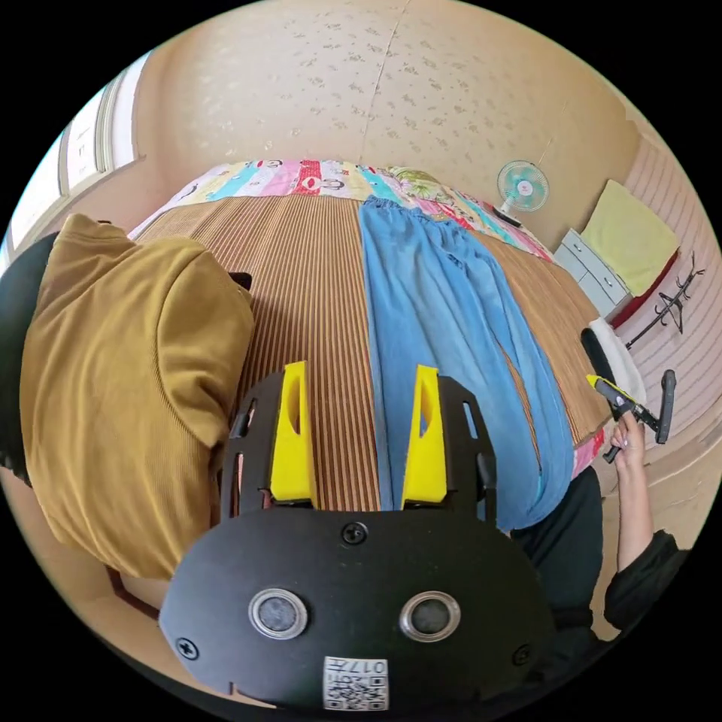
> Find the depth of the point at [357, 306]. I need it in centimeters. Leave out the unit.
36.0
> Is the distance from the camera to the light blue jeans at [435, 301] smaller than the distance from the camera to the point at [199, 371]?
Nope
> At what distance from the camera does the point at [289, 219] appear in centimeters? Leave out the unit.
47.2
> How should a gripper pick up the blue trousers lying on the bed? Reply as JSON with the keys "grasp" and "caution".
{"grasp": "pinch a fold of the fabric at the waistband and lift slowly", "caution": "avoid catching the mat underneath"}
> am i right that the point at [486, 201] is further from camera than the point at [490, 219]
Yep
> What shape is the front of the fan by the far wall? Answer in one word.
Round
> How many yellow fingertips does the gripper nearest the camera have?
Two yellow fingertips
